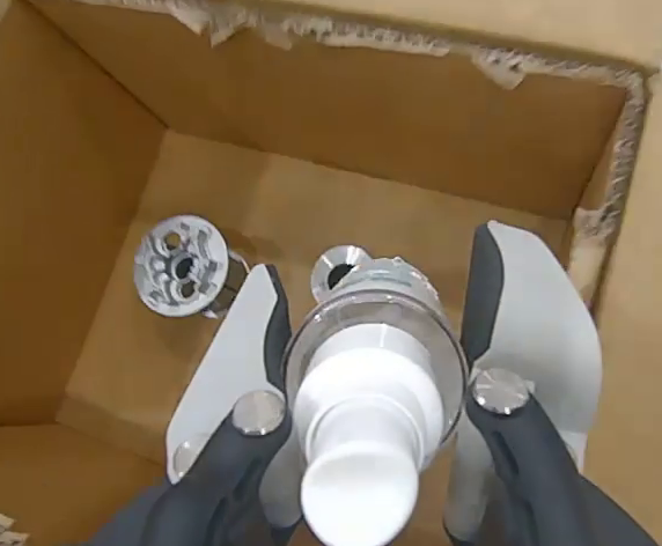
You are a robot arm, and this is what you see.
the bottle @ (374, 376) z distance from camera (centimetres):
8.9
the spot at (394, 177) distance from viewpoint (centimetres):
35.5
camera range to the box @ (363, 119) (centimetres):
29.3
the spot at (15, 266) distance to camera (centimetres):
32.6
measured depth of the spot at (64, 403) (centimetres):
38.7
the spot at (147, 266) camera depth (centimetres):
32.7
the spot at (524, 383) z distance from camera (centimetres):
9.1
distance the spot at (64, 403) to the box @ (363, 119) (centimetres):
26.7
